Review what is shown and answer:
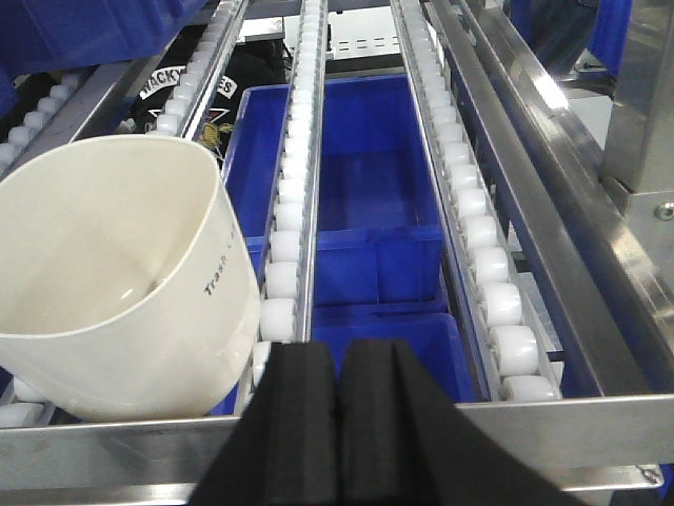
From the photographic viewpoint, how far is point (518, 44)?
62.2 cm

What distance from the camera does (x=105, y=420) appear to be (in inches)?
10.35

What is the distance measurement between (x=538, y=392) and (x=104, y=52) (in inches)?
23.34

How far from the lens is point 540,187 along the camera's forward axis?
0.443 m

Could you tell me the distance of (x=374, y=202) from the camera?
3.059ft

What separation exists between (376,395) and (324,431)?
1.4cm

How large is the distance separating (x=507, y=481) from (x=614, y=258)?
30.9cm

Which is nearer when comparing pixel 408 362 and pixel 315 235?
pixel 408 362

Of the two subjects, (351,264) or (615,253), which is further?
(351,264)

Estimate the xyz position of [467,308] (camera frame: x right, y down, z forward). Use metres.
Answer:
(0.087, 0.048, 0.347)

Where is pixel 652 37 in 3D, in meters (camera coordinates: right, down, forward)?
(0.182, -0.115, 0.303)

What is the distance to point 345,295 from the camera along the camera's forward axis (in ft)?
2.580

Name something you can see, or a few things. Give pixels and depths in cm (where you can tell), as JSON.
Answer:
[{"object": "white bin", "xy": [125, 274], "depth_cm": 35.3}, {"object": "blue crate", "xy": [370, 222]}]

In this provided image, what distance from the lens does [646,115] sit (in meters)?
0.320

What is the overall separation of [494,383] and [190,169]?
0.698 ft

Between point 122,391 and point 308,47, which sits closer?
point 122,391

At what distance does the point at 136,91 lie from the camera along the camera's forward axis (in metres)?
0.657

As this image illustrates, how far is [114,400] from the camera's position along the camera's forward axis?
253 mm
